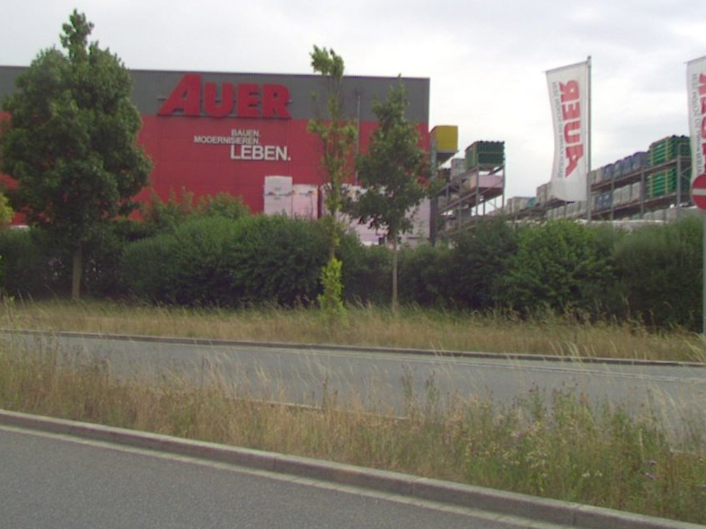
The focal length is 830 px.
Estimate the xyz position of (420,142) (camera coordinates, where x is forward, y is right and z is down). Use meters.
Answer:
(23.52, 1.88, -3.35)

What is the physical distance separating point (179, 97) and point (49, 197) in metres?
16.5

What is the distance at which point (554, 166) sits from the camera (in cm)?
2537

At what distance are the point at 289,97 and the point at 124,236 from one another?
15.4 m

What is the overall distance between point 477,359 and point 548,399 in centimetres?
345

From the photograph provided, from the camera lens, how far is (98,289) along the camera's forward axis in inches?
1155

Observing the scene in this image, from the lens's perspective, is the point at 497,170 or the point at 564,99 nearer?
the point at 564,99

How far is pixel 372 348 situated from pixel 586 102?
13.6 m

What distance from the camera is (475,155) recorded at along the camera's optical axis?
3377 centimetres

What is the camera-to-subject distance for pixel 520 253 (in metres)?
21.0

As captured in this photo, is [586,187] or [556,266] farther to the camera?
[586,187]

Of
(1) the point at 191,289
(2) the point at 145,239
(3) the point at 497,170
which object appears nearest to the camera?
(1) the point at 191,289

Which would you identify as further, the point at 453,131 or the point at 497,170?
the point at 453,131

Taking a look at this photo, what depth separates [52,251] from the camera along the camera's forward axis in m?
30.1

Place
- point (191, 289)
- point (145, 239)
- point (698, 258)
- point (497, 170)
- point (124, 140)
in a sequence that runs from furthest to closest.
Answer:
point (497, 170) > point (145, 239) > point (124, 140) > point (191, 289) > point (698, 258)

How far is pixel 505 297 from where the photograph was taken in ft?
70.2

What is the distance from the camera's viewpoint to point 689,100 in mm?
23806

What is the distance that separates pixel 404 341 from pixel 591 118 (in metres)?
12.1

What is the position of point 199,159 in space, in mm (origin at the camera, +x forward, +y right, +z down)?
(42159, -7935, -5260)

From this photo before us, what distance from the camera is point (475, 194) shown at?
33.5 metres

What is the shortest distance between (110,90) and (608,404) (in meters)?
22.5

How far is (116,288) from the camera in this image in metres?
31.3

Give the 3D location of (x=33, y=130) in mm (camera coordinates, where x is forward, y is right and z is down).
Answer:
(26542, -10615, -4327)
